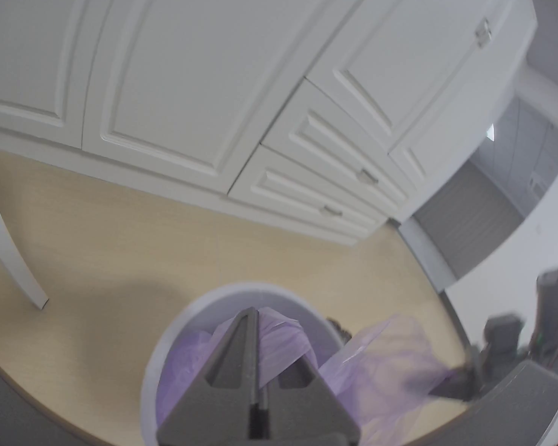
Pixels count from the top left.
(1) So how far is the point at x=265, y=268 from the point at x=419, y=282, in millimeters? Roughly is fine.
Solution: 1678 millimetres
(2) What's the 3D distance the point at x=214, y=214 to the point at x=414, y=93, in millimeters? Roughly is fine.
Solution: 715 millimetres
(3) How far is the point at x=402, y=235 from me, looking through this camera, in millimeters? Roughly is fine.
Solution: 2352 millimetres
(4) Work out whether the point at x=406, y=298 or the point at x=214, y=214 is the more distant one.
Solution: The point at x=406, y=298
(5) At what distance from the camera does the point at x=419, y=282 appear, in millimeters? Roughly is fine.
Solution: 1540 millimetres
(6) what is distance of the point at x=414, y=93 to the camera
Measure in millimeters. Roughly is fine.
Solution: 441 millimetres
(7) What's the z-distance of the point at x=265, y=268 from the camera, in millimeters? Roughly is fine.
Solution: 575 millimetres
